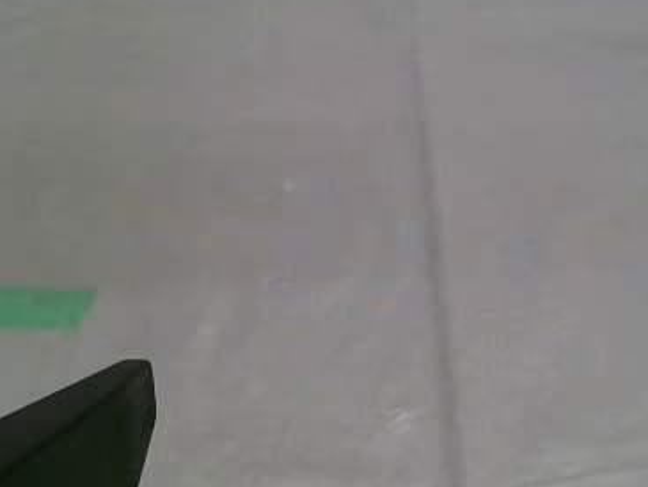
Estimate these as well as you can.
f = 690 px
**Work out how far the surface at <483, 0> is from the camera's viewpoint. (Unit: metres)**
I'd say 0.394 m.

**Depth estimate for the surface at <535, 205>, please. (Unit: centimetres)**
Its depth is about 34.6 cm.

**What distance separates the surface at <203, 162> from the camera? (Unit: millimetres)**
I'd estimate 338 mm.

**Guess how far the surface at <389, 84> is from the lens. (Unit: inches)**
The surface at <389, 84> sits about 14.4 in away.

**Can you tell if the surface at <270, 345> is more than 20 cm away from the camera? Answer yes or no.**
Yes.

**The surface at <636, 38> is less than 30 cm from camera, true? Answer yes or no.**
No.

